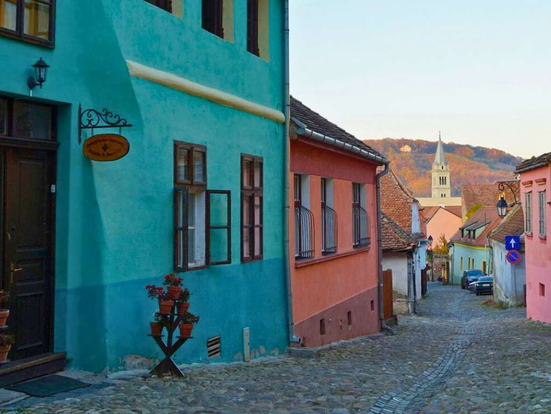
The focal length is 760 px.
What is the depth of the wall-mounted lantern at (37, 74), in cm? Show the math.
Edges: (41, 57), (31, 90)
Physical size: about 33.2 cm
Size in the image = sqrt((41 - 31)^2 + (90 - 57)^2) = 34 px
Depth = focal length * physical size / size in the image = 760 * 33.2 / 34 = 742.1 cm
